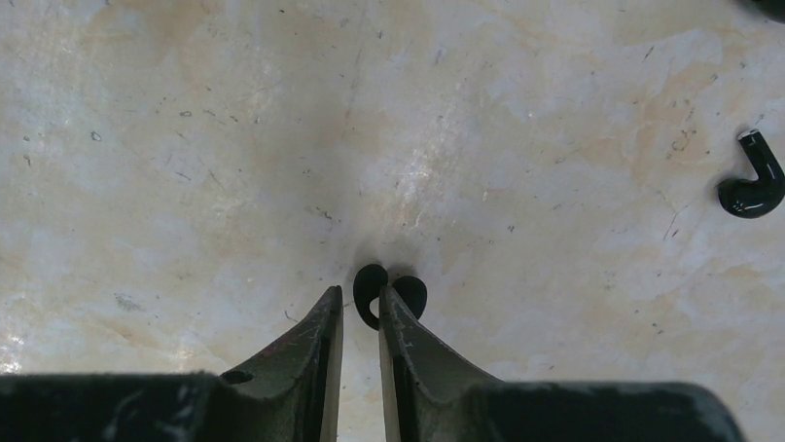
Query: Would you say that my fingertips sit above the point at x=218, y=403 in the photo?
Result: yes
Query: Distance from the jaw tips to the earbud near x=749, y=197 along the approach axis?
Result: around 2.7 cm
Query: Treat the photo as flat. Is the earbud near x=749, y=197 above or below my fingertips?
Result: above
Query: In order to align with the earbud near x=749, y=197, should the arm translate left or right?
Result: right
